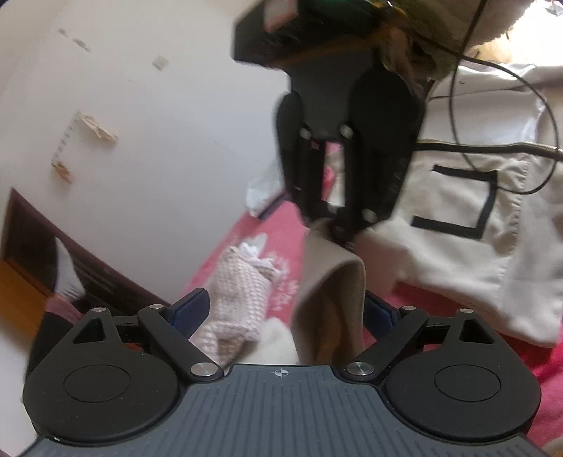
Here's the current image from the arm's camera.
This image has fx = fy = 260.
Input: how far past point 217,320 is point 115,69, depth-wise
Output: 2.6 feet
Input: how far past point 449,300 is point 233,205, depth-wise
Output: 4.9 feet
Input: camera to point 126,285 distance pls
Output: 5.8 feet
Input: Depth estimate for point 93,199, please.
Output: 4.9 feet
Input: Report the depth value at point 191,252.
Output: 5.9 feet
